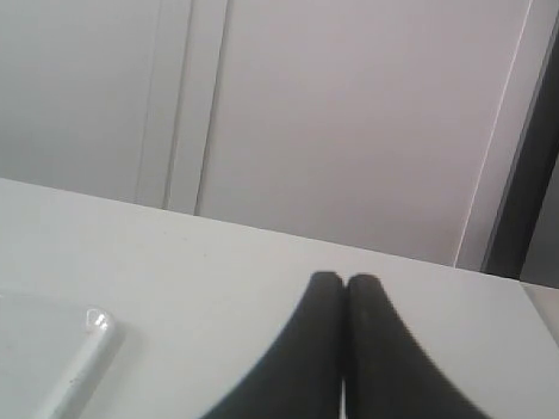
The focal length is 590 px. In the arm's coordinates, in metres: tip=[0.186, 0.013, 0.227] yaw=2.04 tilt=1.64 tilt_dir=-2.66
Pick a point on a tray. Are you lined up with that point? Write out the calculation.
Tray: pixel (36, 377)
Going straight down, the gripper lands: below the image
Error right in the image ≈ -0.180 m
Error up in the image ≈ 0.258 m
Image right, in the arm's axes = (cos(yaw), sin(yaw)) = (cos(2.04), sin(2.04)) = (-0.452, 0.892)
Image up, in the arm's axes = (-sin(yaw), cos(yaw)) = (-0.892, -0.452)
Move = error right * image right + error up * image up = -0.180 * (-0.452, 0.892) + 0.258 * (-0.892, -0.452) = (-0.149, -0.277) m
New position = tip + move = (0.186, 0.013) + (-0.149, -0.277) = (0.037, -0.264) m
Distance to move = sqrt((-0.149)^2 + (-0.277)^2) = 0.315 m
Lined up (within 0.02 m)? 0.315 >= 0.02, so no
